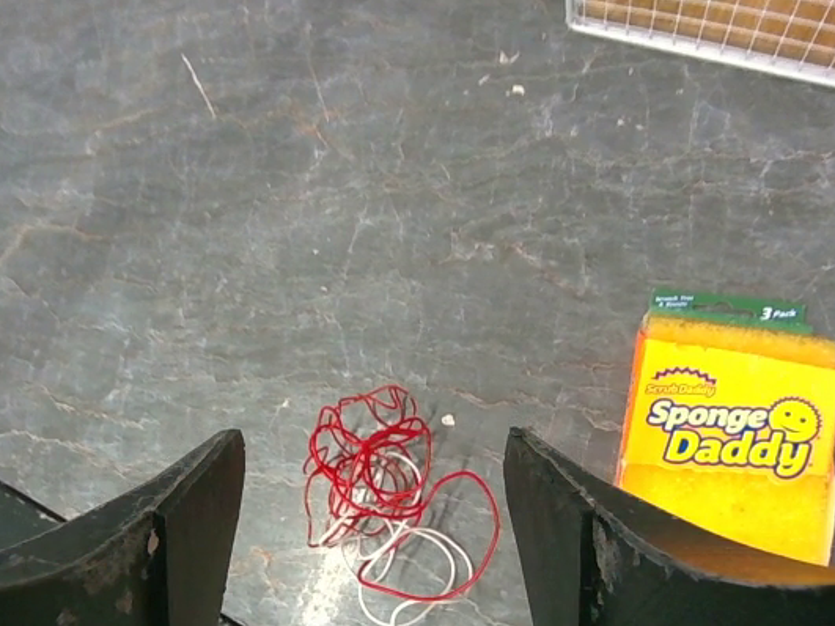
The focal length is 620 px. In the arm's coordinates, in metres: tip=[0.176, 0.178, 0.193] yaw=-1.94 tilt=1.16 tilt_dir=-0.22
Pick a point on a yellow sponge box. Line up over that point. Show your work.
Yellow sponge box: pixel (735, 395)
Going straight down, the gripper lands at: (484, 490)
Gap right in the image: about 0.108 m
Gap up in the image: about 0.029 m
Image right, in the arm's axes = (cos(yaw), sin(yaw)) = (cos(-1.94), sin(-1.94)) = (-0.361, -0.933)
Image up, in the arm's axes = (-sin(yaw), cos(yaw)) = (0.933, -0.361)
Move = gap right * image right + gap up * image up = 0.108 * (-0.361, -0.933) + 0.029 * (0.933, -0.361) = (-0.012, -0.111) m
Target = tip + move = (0.176, 0.178) + (-0.012, -0.111) = (0.164, 0.067) m
Length of the move = sqrt((-0.012)^2 + (-0.111)^2) = 0.112 m
Lined up before moving (within 0.02 m)? 0.112 >= 0.02, so no
